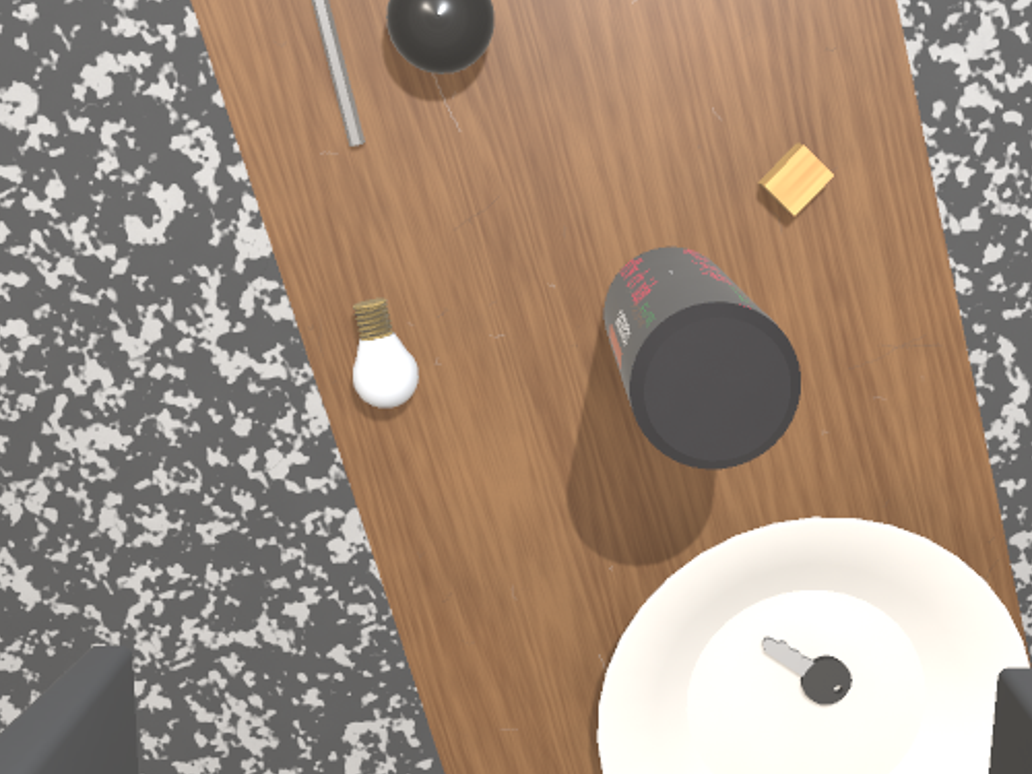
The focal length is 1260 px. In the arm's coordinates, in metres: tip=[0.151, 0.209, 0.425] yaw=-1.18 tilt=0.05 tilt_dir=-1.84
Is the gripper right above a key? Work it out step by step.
Key: pixel (814, 671)
Spot straight below the gripper: (532, 233)
Gap right in the picture ≈ 0.125 m
Gap up in the picture ≈ -0.186 m
Picture right, in the arm's axes = (cos(yaw), sin(yaw)) = (cos(-1.18), sin(-1.18)) = (0.381, -0.925)
Picture up, in the arm's axes = (-sin(yaw), cos(yaw)) = (0.925, 0.381)
Move = gap right × picture right + gap up × picture up = 0.125 × (0.381, -0.925) + (-0.186) × (0.925, 0.381) = (-0.124, -0.186) m
Target = tip + move = (0.151, 0.209) + (-0.124, -0.186) = (0.027, 0.023) m
Distance to move = √((-0.124)² + (-0.186)²) = 0.224 m
Lined up (within 0.02 m)? 0.224 ≥ 0.02, so no
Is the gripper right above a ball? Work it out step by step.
Ball: pixel (440, 17)
Spot straight below the gripper: (532, 233)
Gap right in the picture ≈ -0.035 m
Gap up in the picture ≈ 0.081 m
Picture right, in the arm's axes = (cos(yaw), sin(yaw)) = (cos(-1.18), sin(-1.18)) = (0.381, -0.925)
Picture up, in the arm's axes = (-sin(yaw), cos(yaw)) = (0.925, 0.381)
Move = gap right × picture right + gap up × picture up = -0.035 × (0.381, -0.925) + 0.081 × (0.925, 0.381) = (0.062, 0.063) m
Target = tip + move = (0.151, 0.209) + (0.062, 0.063) = (0.213, 0.272) m
Distance to move = √(0.062² + 0.063²) = 0.088 m
Lined up (within 0.02 m)? 0.088 ≥ 0.02, so no
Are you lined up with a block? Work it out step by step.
Block: pixel (795, 178)
Spot straight below the gripper: (532, 233)
Gap right in the picture ≈ 0.101 m
Gap up in the picture ≈ 0.025 m
Picture right, in the arm's axes = (cos(yaw), sin(yaw)) = (cos(-1.18), sin(-1.18)) = (0.381, -0.925)
Picture up, in the arm's axes = (-sin(yaw), cos(yaw)) = (0.925, 0.381)
Move = gap right × picture right + gap up × picture up = 0.101 × (0.381, -0.925) + 0.025 × (0.925, 0.381) = (0.062, -0.084) m
Target = tip + move = (0.151, 0.209) + (0.062, -0.084) = (0.213, 0.125) m
Distance to move = √(0.062² + (-0.084)²) = 0.104 m
Lined up (within 0.02 m)? 0.104 ≥ 0.02, so no
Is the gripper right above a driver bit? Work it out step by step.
Driver bit: pixel (333, 50)
Spot straight below the gripper: (532, 233)
Gap right in the picture ≈ -0.079 m
Gap up in the picture ≈ 0.069 m
Picture right, in the arm's axes = (cos(yaw), sin(yaw)) = (cos(-1.18), sin(-1.18)) = (0.381, -0.925)
Picture up, in the arm's axes = (-sin(yaw), cos(yaw)) = (0.925, 0.381)
Move = gap right × picture right + gap up × picture up = -0.079 × (0.381, -0.925) + 0.069 × (0.925, 0.381) = (0.034, 0.099) m
Target = tip + move = (0.151, 0.209) + (0.034, 0.099) = (0.185, 0.308) m
Distance to move = √(0.034² + 0.099²) = 0.105 m
Lined up (within 0.02 m)? 0.105 ≥ 0.02, so no
